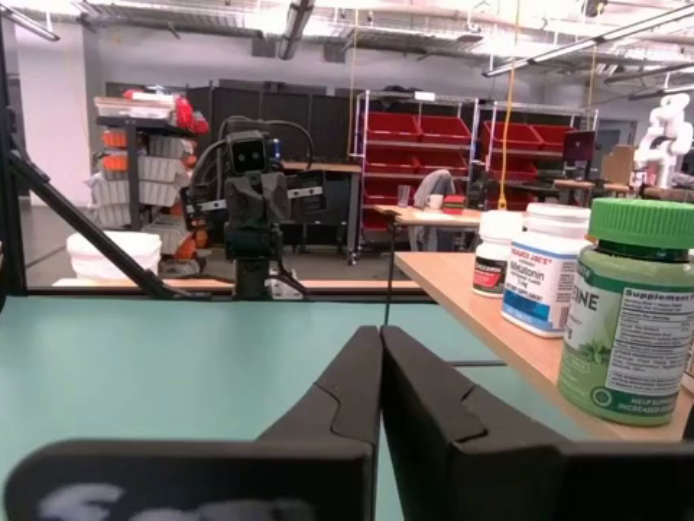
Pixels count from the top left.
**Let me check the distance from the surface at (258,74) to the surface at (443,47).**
~6.4 ft.

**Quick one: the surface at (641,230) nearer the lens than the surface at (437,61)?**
Yes.

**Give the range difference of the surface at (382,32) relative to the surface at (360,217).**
~2.1 ft.

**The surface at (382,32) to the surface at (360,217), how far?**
~6.8 ft.

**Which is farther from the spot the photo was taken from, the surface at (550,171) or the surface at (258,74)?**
The surface at (258,74).

